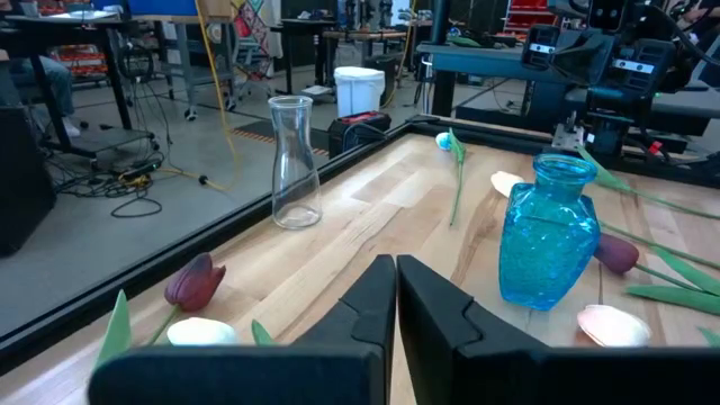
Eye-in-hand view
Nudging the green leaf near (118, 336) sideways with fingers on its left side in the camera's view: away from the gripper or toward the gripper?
toward the gripper
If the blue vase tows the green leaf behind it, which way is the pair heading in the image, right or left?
right
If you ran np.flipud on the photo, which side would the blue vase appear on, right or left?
right
